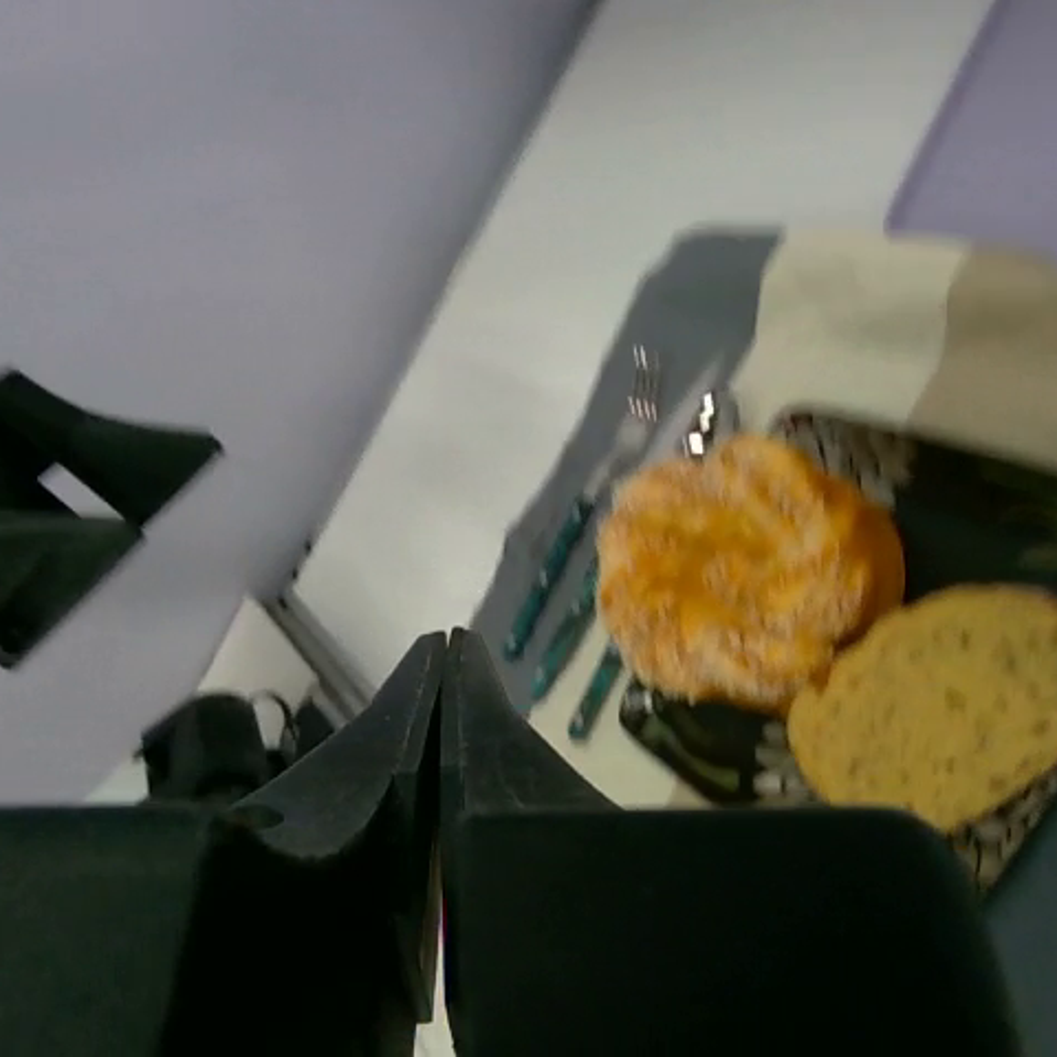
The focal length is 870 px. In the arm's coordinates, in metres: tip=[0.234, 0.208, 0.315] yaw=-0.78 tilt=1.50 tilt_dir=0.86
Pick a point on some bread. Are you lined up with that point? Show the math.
Bread: at (974, 688)
Spot straight below the gripper: (1022, 893)
Offset right in the picture: about 0.019 m (as if seen from straight overhead; perspective puts the point's pixel left of the landing spot)
Offset up in the picture: about 0.060 m
Picture right, in the arm's axes = (cos(yaw), sin(yaw)) = (cos(-0.78), sin(-0.78)) = (0.711, -0.703)
Picture up, in the arm's axes = (-sin(yaw), cos(yaw)) = (0.703, 0.711)
Move = offset right * picture right + offset up * picture up = 0.019 * (0.711, -0.703) + 0.060 * (0.703, 0.711) = (0.056, 0.029) m
Goal = tip + move = (0.234, 0.208) + (0.056, 0.029) = (0.290, 0.237) m
Length of the move = sqrt(0.056^2 + 0.029^2) = 0.063 m
Lined up (within 0.02 m)? 0.063 >= 0.02, so no
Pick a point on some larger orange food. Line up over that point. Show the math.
Larger orange food: at (749, 560)
Spot straight below the gripper: (1022, 893)
Offset right in the picture: about -0.037 m
Offset up in the picture: about 0.124 m
Picture right, in the arm's axes = (cos(yaw), sin(yaw)) = (cos(-0.78), sin(-0.78)) = (0.711, -0.703)
Picture up, in the arm's axes = (-sin(yaw), cos(yaw)) = (0.703, 0.711)
Move = offset right * picture right + offset up * picture up = -0.037 * (0.711, -0.703) + 0.124 * (0.703, 0.711) = (0.061, 0.114) m
Goal = tip + move = (0.234, 0.208) + (0.061, 0.114) = (0.295, 0.322) m
Length of the move = sqrt(0.061^2 + 0.114^2) = 0.129 m
Already lined up (within 0.02 m)? 0.129 >= 0.02, so no
